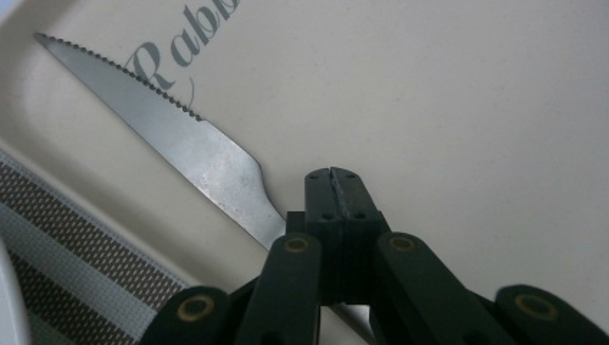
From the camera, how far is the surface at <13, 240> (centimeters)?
It's about 10.9 cm away.
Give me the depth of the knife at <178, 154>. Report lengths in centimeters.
It's 11.5 cm away.
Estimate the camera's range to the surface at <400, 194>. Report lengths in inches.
Depth: 4.6 in.
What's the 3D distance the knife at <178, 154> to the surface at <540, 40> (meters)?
The distance is about 0.153 m.
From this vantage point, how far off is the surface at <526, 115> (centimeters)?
12.3 cm, roughly.
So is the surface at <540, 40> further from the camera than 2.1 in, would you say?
yep
